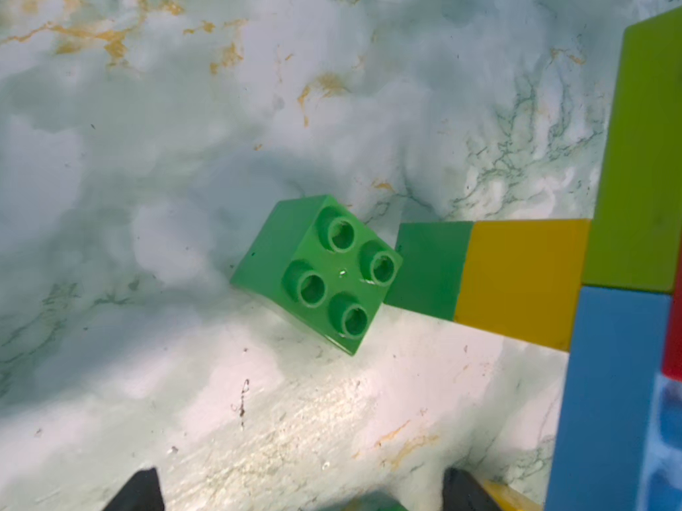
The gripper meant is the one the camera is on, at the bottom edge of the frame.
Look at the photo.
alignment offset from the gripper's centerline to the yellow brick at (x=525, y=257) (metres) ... right: 0.06, up: 0.03
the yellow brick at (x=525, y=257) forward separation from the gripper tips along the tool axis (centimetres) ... 4
